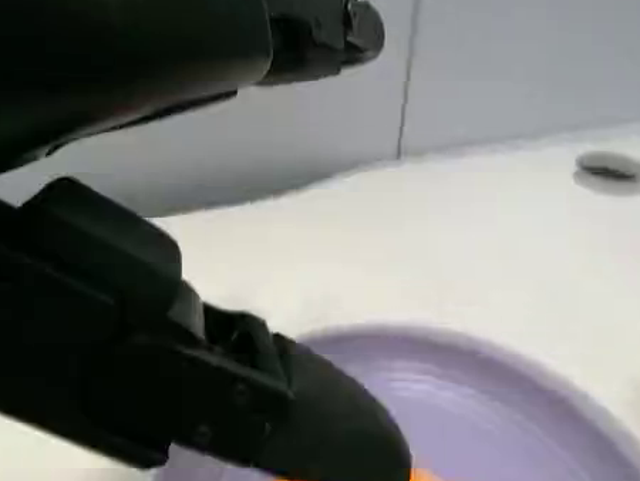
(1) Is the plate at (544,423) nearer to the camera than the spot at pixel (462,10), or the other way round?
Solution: The plate at (544,423)
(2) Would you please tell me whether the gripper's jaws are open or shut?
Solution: The gripper's jaws are open.
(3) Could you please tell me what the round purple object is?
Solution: A purple plate.
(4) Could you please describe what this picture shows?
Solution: A black robotic gripper reaches over a purple plate on a white surface, with a bit of something orange partly hidden beneath the gripper and a grey panelled wall behind.
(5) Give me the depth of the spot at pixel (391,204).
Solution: 42.3 cm
